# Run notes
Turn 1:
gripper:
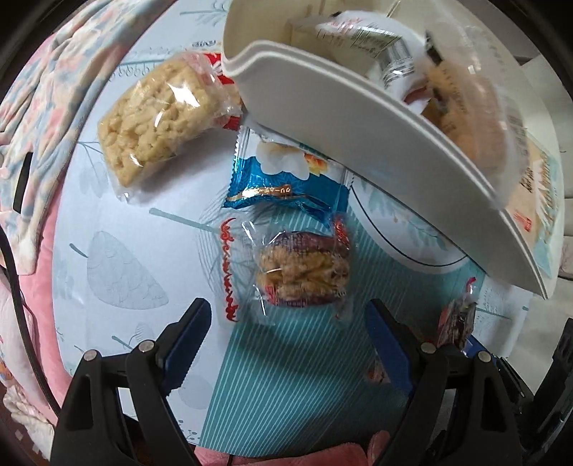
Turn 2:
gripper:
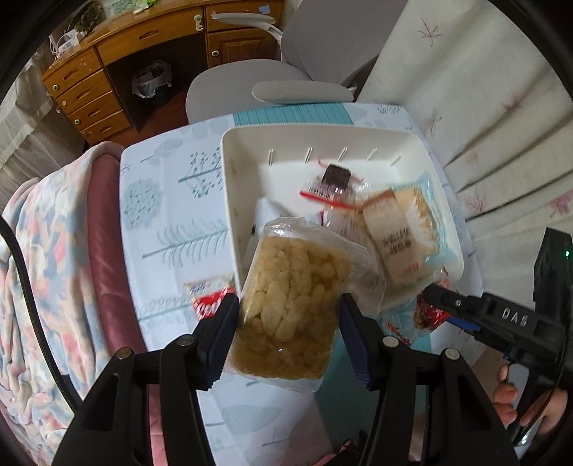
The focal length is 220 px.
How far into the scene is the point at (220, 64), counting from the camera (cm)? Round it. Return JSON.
{"estimate_cm": 78}

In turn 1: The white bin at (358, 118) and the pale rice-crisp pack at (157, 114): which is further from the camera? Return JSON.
{"estimate": "pale rice-crisp pack"}

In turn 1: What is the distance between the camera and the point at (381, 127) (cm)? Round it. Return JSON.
{"estimate_cm": 7}

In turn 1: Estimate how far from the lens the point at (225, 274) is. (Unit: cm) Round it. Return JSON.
{"estimate_cm": 14}

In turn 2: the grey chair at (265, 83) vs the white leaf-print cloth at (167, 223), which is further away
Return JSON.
{"estimate": "grey chair"}

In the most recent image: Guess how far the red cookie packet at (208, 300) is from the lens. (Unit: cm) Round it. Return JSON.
{"estimate_cm": 27}

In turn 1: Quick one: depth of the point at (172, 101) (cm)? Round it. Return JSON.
{"estimate_cm": 9}

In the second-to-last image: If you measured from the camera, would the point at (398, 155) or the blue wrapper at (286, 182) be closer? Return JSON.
{"estimate": "point at (398, 155)"}

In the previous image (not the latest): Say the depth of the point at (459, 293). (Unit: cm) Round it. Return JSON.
{"estimate_cm": 16}

